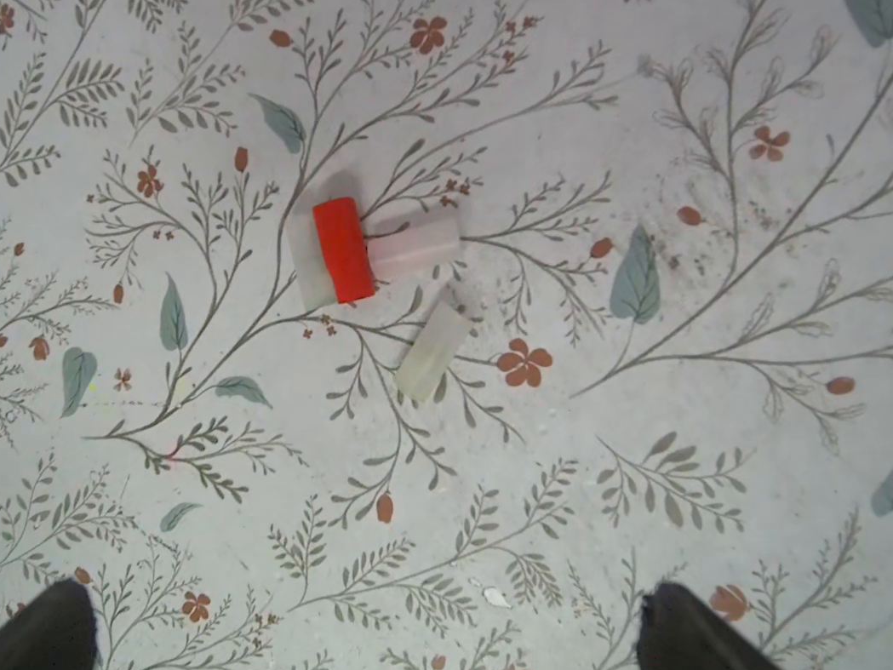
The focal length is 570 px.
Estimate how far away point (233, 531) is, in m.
0.254
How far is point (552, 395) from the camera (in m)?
0.216
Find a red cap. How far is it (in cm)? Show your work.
Location: (342, 260)
Endpoints: (333, 200), (356, 300)
Span in pixels = √((356 − 333)² + (300 − 200)²) = 103 px
Actual span ≈ 3.8 cm
Distance = focal length × actual span / span in pixels = 570 × 3.8 / 103 = 21.0 cm
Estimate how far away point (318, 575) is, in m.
0.243
